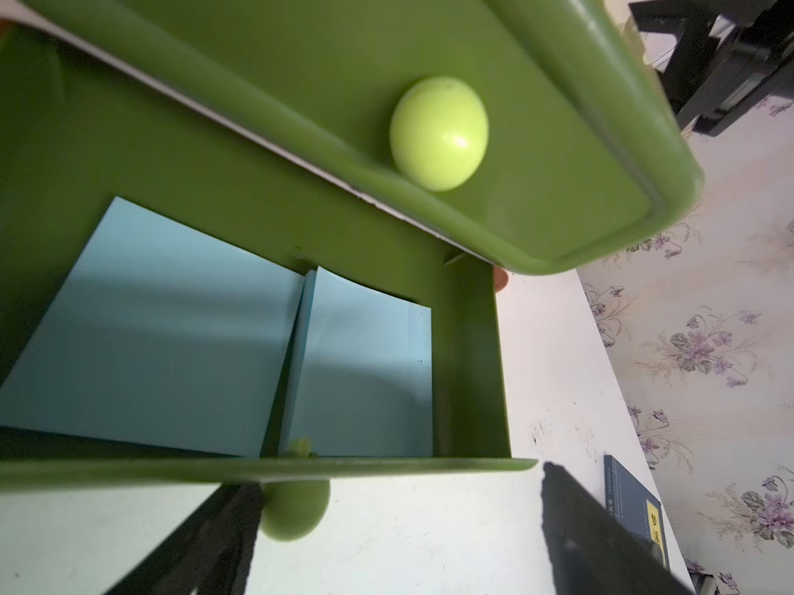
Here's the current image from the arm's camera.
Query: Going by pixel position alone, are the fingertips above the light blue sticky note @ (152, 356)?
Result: no
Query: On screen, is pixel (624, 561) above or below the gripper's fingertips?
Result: below
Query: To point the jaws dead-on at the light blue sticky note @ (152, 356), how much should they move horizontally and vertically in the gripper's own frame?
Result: 11.0 centimetres left and 0.1 centimetres up
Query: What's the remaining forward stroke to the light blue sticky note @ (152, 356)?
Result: approximately 5.4 centimetres
